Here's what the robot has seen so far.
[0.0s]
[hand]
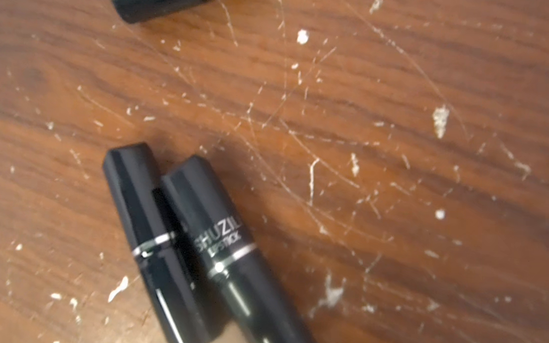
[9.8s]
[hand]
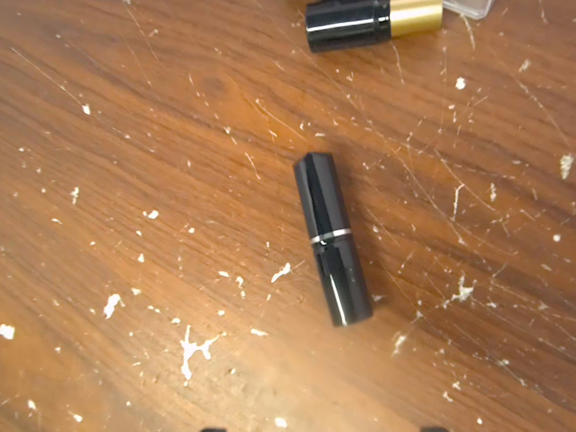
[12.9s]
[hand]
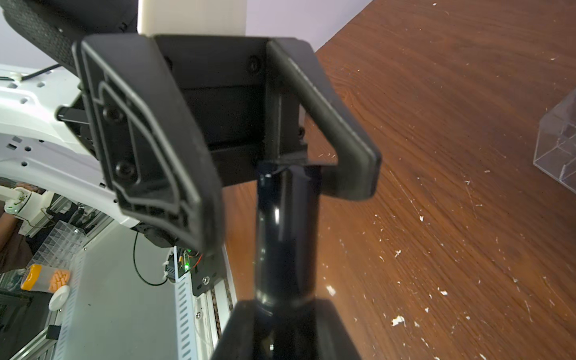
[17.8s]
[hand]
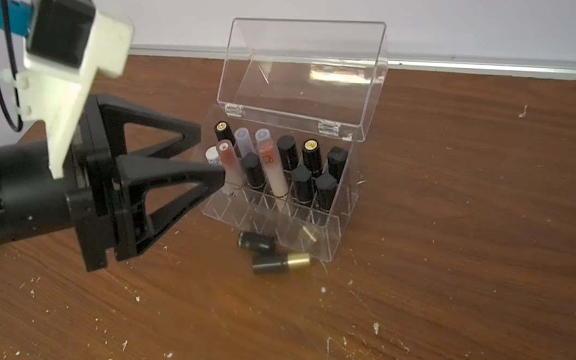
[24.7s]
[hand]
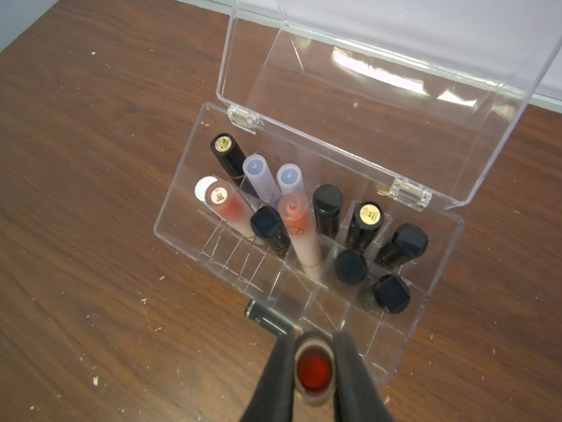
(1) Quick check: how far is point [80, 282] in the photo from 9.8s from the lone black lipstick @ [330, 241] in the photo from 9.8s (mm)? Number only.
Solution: 165
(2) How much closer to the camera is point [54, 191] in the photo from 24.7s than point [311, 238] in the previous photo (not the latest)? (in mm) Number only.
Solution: 106
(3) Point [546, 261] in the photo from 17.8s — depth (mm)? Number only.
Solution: 395
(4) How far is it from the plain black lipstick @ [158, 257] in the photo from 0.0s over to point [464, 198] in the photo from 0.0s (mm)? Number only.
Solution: 112
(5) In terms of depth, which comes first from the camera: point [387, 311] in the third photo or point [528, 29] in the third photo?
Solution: point [387, 311] in the third photo
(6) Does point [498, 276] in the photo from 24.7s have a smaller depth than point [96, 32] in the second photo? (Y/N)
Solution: Y
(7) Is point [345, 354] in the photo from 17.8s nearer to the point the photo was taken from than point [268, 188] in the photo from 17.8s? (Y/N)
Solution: Y
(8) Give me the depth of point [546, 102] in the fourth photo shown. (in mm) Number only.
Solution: 512
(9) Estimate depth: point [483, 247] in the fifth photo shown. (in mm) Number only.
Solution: 208
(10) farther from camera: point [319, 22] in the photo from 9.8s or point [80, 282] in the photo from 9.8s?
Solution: point [80, 282] in the photo from 9.8s
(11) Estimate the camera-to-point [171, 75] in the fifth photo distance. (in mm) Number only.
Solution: 362
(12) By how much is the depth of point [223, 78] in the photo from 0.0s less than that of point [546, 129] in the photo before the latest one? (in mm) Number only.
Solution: 342
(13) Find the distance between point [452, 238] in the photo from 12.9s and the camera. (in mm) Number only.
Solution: 325
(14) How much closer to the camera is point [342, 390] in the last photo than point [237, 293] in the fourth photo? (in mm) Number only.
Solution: 345
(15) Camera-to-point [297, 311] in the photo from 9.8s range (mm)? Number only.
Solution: 185
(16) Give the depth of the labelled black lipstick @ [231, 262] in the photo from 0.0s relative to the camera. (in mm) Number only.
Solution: 115
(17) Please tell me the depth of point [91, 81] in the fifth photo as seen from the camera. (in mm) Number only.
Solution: 381
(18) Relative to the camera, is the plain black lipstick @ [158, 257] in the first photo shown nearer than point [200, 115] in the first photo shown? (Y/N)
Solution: Y
